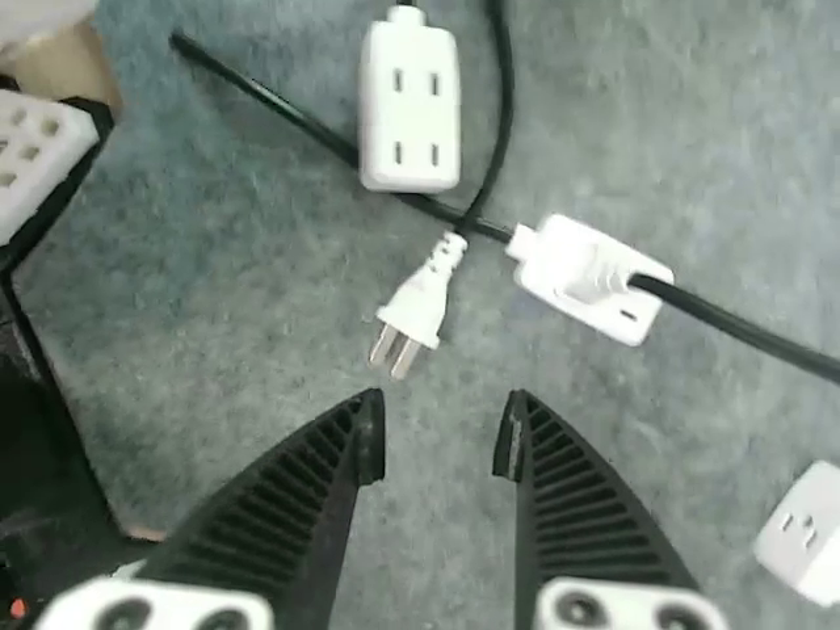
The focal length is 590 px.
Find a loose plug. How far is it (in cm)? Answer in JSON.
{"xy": [414, 307], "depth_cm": 20.0}
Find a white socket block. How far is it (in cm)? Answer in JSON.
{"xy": [408, 112], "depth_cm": 18.4}
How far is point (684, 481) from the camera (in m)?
0.242
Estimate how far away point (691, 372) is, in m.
0.234
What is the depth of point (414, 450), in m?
0.226
